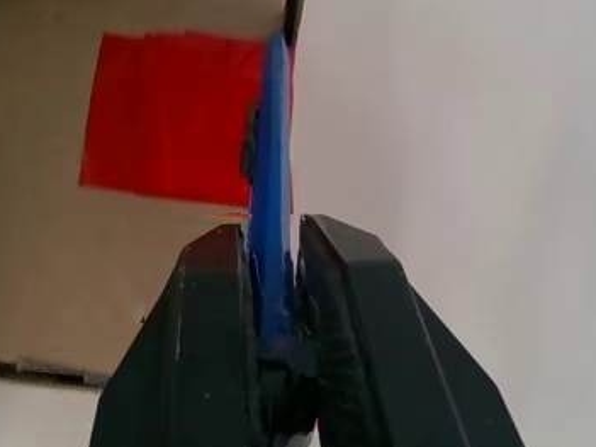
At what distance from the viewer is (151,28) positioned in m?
0.18

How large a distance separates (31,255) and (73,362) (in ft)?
0.09

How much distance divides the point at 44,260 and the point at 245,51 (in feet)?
0.26

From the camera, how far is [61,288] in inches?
6.40

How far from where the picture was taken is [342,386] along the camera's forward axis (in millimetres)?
67

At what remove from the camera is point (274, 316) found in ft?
0.27

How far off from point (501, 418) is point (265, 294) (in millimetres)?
32

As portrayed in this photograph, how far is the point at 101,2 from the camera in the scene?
0.18m

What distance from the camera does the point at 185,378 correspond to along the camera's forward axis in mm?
62

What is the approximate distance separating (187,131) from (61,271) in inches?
1.95

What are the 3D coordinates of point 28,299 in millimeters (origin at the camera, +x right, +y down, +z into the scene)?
(-66, 19, 160)

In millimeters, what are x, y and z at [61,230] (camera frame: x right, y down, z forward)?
(-60, 2, 165)

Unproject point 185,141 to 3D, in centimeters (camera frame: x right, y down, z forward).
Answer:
(-3.1, -2.2, 17.9)

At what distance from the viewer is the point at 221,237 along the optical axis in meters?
0.09

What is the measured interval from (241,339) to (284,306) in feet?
0.06

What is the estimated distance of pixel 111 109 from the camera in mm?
176

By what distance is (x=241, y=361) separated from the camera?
6.4cm

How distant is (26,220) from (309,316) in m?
0.11
